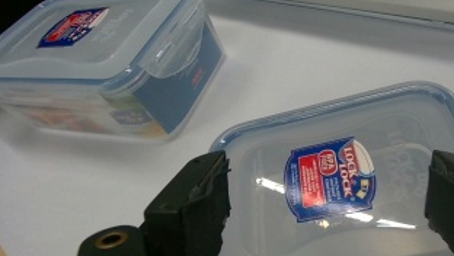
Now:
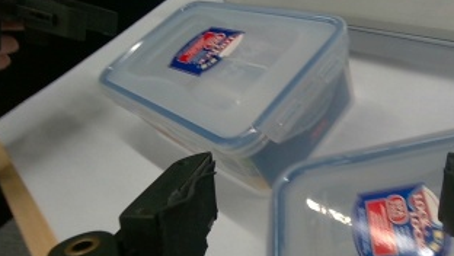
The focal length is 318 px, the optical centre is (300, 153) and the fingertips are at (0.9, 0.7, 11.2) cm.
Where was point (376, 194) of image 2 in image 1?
[309, 149]
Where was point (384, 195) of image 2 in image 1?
[317, 150]
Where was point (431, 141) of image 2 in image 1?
[364, 99]
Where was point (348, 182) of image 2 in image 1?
[283, 141]
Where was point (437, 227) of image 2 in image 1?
[364, 176]
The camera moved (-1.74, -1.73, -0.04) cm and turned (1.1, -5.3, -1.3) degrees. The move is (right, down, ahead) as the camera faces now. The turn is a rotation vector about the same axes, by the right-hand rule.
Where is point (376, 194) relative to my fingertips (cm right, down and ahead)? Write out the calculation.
Match in image 1: (309, 149)
Lens distortion: small
Corrected for the turn = (309, 149) rotated by (-1.1, 5.3, 1.3) degrees = (339, 156)
Shift in y = 156 - 194 = -38 px
Pixels from centre = 156 - 153 = 3 px
Depth = (focal length * move down - pixels from centre * move ahead) / shift = (318 * (-1.73) - 3 * (-0.04)) / (-38) = (-550.14 - (-0.12)) / (-38) = -550.02 / (-38) = 14.5 cm
Right of the camera = (x - centre x) * depth / focal length = (376 - 300) * 14.5 / 318 = 3.5 cm
Down from the camera = (y - centre y) * depth / focal length = (194 - 153) * 14.5 / 318 = 1.9 cm
From the fingertips = (right, down, depth) - fingertips = (3.5, 1.9, 14.5) - (0.9, 0.7, 11.2) = (2.6, 1.2, 3.3) cm
Between the fingers? no
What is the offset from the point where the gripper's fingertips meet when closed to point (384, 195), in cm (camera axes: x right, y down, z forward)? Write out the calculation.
Match in image 1: (317, 150)
Lens distortion: small
Corrected for the turn = (317, 150) rotated by (-1.1, 5.3, 1.3) degrees = (347, 157)
Shift in y = 157 - 195 = -38 px
Pixels from centre = 157 - 153 = 4 px
Depth = (focal length * move down - pixels from centre * move ahead) / shift = (318 * (-1.73) - 4 * (-0.04)) / (-38) = (-550.14 - (-0.16)) / (-38) = -549.98 / (-38) = 14.5 cm
Right of the camera = (x - centre x) * depth / focal length = (384 - 300) * 14.5 / 318 = 3.8 cm
Down from the camera = (y - centre y) * depth / focal length = (195 - 153) * 14.5 / 318 = 1.9 cm
From the fingertips = (right, down, depth) - fingertips = (3.8, 1.9, 14.5) - (0.9, 0.7, 11.2) = (2.9, 1.2, 3.3) cm
Between the fingers? no
